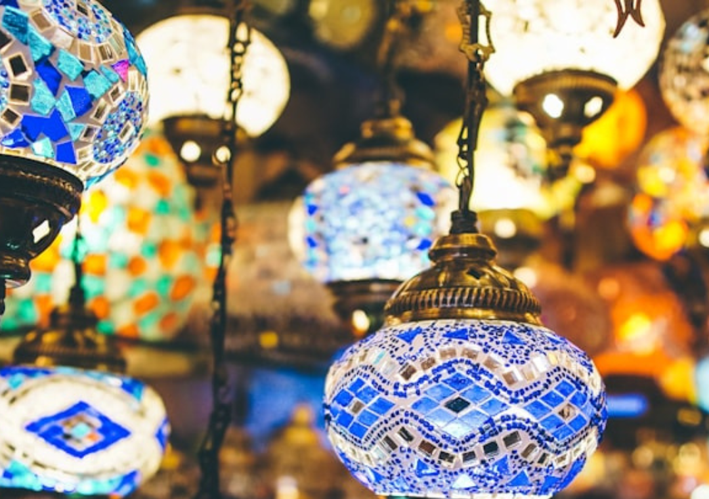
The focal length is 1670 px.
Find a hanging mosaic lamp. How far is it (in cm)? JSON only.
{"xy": [205, 85], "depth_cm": 155.9}
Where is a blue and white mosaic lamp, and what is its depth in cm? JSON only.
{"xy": [372, 216], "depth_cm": 148.2}
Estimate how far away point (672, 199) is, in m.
2.095
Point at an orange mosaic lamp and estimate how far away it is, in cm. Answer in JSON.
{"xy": [125, 253], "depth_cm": 172.1}
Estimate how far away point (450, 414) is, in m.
1.142
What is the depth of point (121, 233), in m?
1.717
